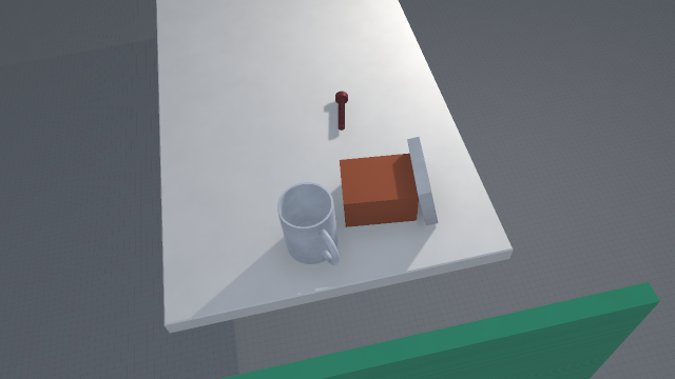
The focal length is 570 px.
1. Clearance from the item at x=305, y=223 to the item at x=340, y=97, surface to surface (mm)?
~183 mm
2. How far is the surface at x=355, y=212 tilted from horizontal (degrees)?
~90°
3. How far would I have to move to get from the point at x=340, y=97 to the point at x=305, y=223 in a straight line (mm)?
~263 mm
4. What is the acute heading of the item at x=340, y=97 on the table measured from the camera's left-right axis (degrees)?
~89°
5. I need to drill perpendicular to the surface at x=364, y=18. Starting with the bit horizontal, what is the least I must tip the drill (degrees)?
~90°
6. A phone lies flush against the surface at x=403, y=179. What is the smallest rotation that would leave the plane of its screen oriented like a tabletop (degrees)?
~0°
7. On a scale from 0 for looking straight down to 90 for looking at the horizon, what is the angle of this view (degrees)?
~37°
